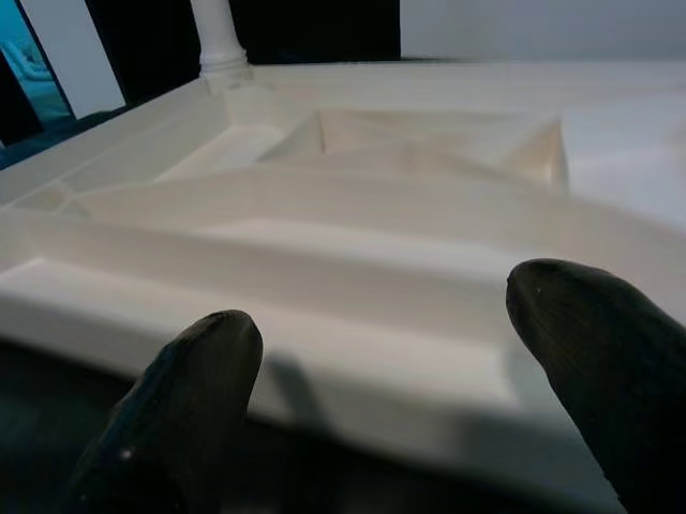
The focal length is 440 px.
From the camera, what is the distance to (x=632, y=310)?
0.237ft

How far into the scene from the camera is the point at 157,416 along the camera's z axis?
0.207 ft

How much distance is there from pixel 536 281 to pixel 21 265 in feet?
0.70

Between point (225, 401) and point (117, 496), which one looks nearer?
point (117, 496)

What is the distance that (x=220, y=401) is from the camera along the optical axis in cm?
8.3

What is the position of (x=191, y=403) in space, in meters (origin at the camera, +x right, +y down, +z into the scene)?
(-0.026, 0.026, 0.073)

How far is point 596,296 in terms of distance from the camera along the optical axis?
77 millimetres

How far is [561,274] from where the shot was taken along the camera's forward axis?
0.09 meters

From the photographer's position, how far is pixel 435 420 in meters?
0.12

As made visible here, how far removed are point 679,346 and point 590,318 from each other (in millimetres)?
13

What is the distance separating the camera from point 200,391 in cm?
7.6

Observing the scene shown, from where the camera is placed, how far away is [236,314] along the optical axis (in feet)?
0.33

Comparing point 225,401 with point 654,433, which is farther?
point 225,401

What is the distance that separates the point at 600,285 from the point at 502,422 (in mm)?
48

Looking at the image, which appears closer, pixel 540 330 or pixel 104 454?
pixel 104 454

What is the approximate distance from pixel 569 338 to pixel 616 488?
24 mm

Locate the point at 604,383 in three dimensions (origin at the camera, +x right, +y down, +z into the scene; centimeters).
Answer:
(4.2, 2.1, 7.0)

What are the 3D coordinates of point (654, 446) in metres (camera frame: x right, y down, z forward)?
(0.044, 0.027, 0.061)

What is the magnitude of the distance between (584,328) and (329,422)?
0.292 ft

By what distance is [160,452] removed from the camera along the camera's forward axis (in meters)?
0.07
